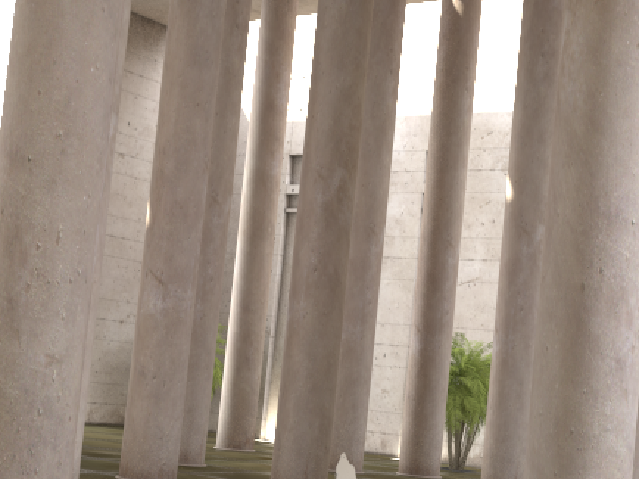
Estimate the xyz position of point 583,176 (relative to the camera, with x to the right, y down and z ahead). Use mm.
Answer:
(1954, -466, 9645)

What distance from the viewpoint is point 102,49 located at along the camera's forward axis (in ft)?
31.8

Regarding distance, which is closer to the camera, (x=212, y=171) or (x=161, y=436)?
(x=161, y=436)

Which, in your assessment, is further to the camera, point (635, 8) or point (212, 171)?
point (212, 171)

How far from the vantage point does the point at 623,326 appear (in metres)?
9.50

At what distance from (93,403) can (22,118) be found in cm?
2393

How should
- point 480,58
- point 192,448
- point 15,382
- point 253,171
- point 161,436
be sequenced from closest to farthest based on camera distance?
point 15,382
point 161,436
point 192,448
point 253,171
point 480,58

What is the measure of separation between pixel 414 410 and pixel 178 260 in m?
8.07

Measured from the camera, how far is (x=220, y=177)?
2213 cm

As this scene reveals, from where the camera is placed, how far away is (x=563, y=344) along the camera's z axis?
954cm

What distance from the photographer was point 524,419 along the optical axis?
71.1 ft

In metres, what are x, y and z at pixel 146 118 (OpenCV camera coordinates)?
(-4.48, -3.12, 34.07)

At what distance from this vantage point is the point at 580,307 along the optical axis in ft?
31.2

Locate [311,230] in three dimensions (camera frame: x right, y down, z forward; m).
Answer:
(-0.11, -0.12, 18.20)

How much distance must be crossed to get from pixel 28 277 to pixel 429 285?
52.8ft

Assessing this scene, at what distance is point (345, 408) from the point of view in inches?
937

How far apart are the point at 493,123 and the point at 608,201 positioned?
69.5 feet

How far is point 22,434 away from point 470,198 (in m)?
22.2

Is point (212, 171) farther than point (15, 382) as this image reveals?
Yes

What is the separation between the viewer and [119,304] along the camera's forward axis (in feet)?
109

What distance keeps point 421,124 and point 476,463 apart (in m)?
8.24

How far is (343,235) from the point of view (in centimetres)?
1829

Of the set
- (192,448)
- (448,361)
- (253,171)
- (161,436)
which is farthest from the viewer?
(253,171)
